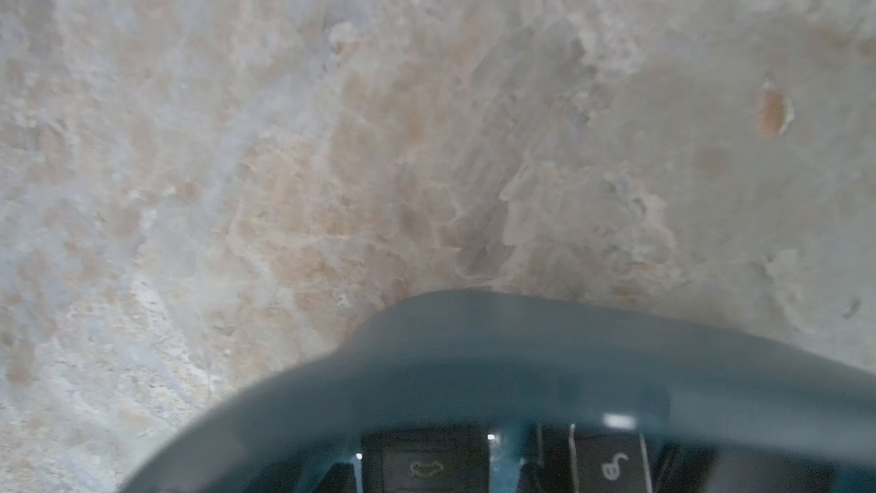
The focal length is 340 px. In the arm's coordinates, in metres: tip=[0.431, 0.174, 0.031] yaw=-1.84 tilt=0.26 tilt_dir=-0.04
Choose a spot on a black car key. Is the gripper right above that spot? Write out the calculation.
Black car key: at (424, 491)
Spot straight below the gripper: (437, 473)
Error right in the image ≈ -0.002 m
Error up in the image ≈ 0.009 m (as if seen from straight overhead; perspective puts the point's pixel below the landing spot)
Image right, in the arm's axes = (cos(yaw), sin(yaw)) = (cos(-1.84), sin(-1.84)) = (-0.266, -0.964)
Image up, in the arm's axes = (-sin(yaw), cos(yaw)) = (0.964, -0.266)
Move = error right × image right + error up × image up = -0.002 × (-0.266, -0.964) + 0.009 × (0.964, -0.266) = (0.009, 0.000) m
Target = tip + move = (0.431, 0.174) + (0.009, 0.000) = (0.440, 0.174) m
Distance to move = √(0.009² + 0.000²) = 0.009 m
Lined up (within 0.02 m)? 0.009 < 0.02, so yes
